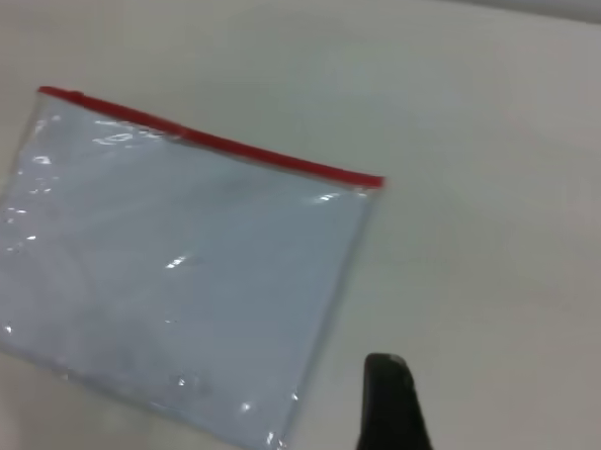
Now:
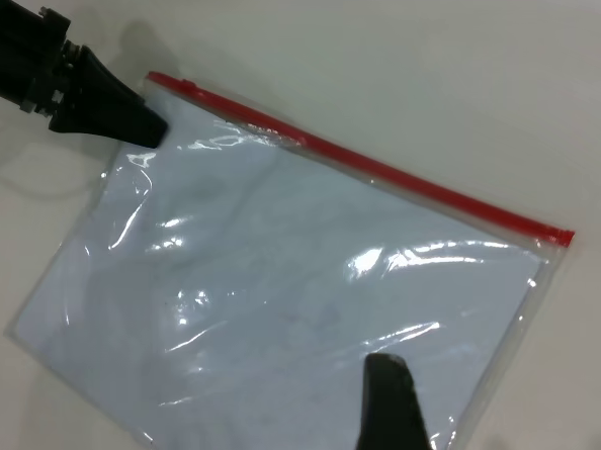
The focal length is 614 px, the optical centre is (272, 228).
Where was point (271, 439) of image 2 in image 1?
[184, 353]
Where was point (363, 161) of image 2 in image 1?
[232, 144]
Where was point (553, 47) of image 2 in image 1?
[355, 60]
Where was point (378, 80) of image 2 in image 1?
[236, 87]
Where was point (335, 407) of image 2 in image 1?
[232, 320]
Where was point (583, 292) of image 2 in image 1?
[392, 216]
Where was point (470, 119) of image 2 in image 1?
[306, 111]
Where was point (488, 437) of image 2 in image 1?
[342, 320]
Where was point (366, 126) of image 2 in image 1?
[231, 120]
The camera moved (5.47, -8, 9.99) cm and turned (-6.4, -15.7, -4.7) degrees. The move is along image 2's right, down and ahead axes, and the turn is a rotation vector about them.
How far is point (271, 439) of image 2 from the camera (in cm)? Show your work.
Same point in image 1: (184, 353)
Lens distortion: small
Corrected for the turn = (184, 353) rotated by (6.4, 15.7, 4.7) degrees = (346, 282)
Shift in y = 282 - 439 = -157 px
Pixels from centre = 282 - 228 = 54 px
Depth = (focal length × move down - pixels from centre × move ahead) / shift = (614 × (-8) - 54 × 9.99) / (-157) = (-4912 - 539.46) / (-157) = -5451.46 / (-157) = 34.7 cm
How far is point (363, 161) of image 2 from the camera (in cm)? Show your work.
Same point in image 1: (232, 144)
Lens distortion: small
Corrected for the turn = (232, 144) rotated by (6.4, 15.7, 4.7) degrees = (414, 74)
Shift in y = 74 - 161 = -87 px
Pixels from centre = 74 - 228 = -154 px
Depth = (focal length × move down - pixels from centre × move ahead) / shift = (614 × (-8) - (-154) × 9.99) / (-87) = (-4912 - (-1538.46)) / (-87) = -3373.54 / (-87) = 38.8 cm
